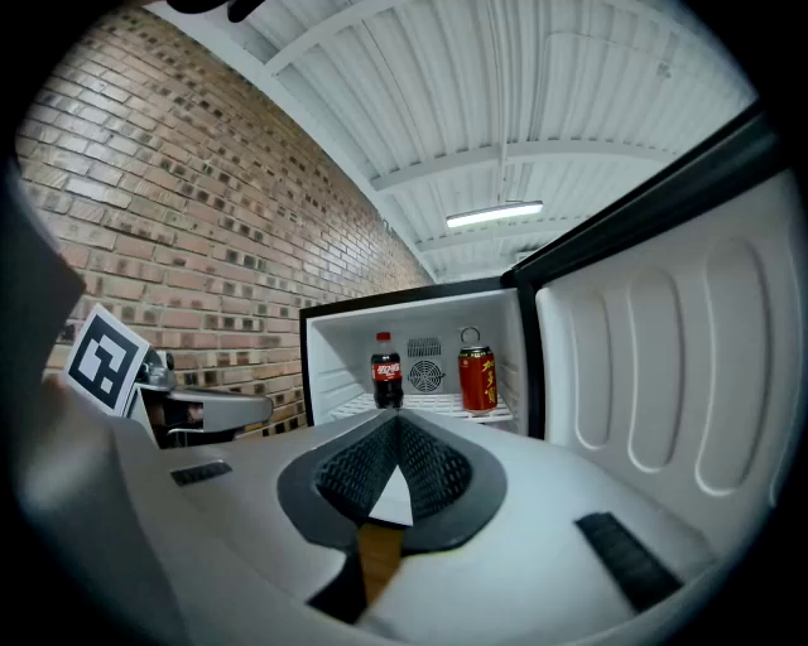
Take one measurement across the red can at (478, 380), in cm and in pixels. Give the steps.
Real size ≈ 6.3 cm
Edges: (459, 382), (496, 379)
Size in pixels = √((496 - 459)² + (382 - 379)²) = 37 px
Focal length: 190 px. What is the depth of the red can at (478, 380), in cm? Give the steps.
Depth = focal length · real size / size in pixels = 190 · 6.3 / 37 = 32.4 cm
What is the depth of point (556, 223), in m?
2.423
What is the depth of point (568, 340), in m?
0.151
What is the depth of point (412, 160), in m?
1.554
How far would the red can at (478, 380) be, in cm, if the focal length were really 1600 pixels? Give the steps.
Depth = focal length · real size / size in pixels = 1600 · 6.3 / 37 = 272.4 cm
